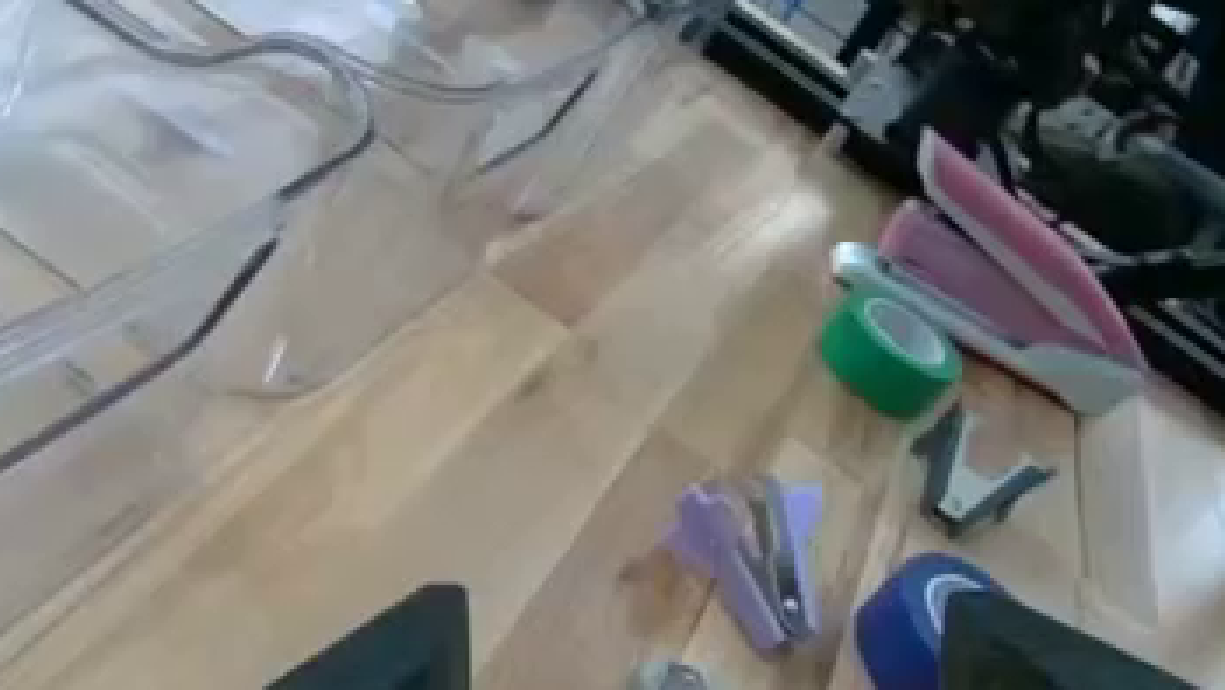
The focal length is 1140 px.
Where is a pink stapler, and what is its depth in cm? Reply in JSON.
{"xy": [992, 274], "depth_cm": 54.9}
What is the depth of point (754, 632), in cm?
33.7
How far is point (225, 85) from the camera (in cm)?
41.5
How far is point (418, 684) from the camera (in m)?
0.08
